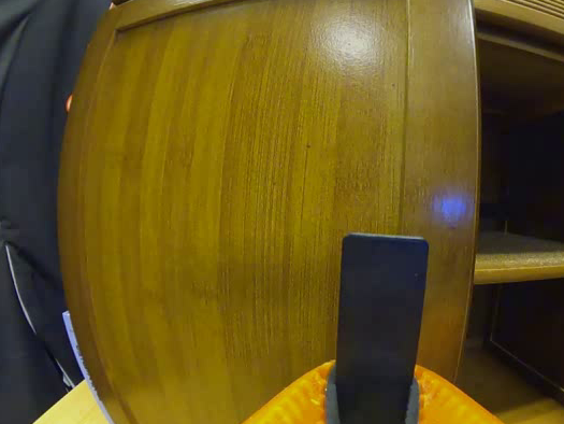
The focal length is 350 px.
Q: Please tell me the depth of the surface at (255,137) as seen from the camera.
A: Looks like 165 mm.
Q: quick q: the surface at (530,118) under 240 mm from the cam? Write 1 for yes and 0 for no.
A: 0
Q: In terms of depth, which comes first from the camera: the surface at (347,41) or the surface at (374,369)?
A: Looks like the surface at (374,369).
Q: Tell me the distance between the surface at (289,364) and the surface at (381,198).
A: About 110 mm, straight-line.
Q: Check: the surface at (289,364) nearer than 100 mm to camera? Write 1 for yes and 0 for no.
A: 0
